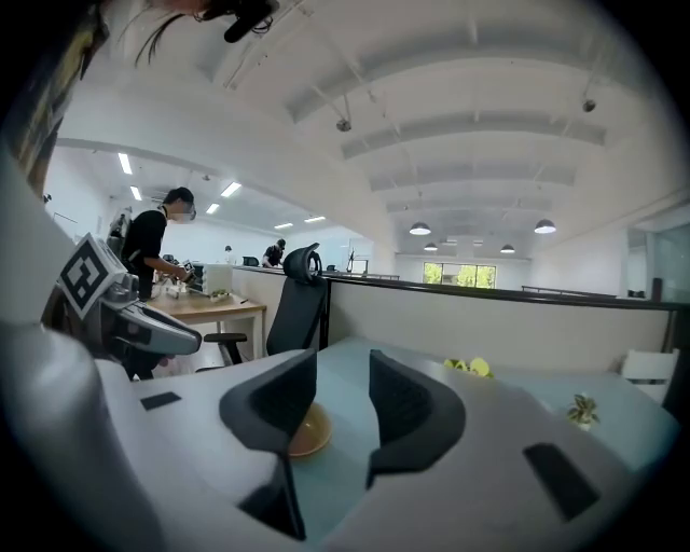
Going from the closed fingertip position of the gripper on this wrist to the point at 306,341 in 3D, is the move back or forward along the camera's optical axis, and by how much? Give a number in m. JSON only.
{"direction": "forward", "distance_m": 0.411}

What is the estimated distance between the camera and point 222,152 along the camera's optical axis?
4.930 ft

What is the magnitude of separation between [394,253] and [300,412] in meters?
6.330

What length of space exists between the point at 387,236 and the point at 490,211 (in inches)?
130.06

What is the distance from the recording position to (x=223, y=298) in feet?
3.525

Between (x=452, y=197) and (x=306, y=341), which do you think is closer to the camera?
(x=306, y=341)

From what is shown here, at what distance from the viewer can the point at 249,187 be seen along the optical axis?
2058 millimetres

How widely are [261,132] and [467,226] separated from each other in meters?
5.780

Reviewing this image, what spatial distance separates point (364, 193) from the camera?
433.3cm

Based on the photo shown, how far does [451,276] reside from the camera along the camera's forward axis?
494.7 cm

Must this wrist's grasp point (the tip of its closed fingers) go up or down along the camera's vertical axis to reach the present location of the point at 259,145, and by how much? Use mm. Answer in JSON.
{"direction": "up", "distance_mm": 1950}

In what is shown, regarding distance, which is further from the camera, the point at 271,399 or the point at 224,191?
the point at 224,191

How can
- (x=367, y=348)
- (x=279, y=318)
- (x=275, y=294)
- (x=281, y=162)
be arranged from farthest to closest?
(x=281, y=162), (x=275, y=294), (x=279, y=318), (x=367, y=348)

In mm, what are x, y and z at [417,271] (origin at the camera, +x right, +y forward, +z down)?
(2591, 5581, -22)

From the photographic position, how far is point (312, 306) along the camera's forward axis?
56.2 centimetres

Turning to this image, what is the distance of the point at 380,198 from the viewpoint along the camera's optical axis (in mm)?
4638

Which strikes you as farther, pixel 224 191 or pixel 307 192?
pixel 224 191

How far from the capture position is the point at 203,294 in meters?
1.075

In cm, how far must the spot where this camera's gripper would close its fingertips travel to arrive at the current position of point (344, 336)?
68.3

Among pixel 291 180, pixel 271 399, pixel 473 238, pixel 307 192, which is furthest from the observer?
pixel 473 238

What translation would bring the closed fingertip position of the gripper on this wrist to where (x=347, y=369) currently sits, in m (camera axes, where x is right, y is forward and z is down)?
(0.012, 0.329, 0.234)

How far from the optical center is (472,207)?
3522 mm

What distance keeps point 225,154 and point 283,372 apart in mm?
2653

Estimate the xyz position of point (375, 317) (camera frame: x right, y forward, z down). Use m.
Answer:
(0.124, 0.657, 0.191)

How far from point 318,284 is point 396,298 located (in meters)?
0.304

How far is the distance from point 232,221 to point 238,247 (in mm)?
880

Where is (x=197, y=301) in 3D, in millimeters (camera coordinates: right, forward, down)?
(-1049, 902, 210)
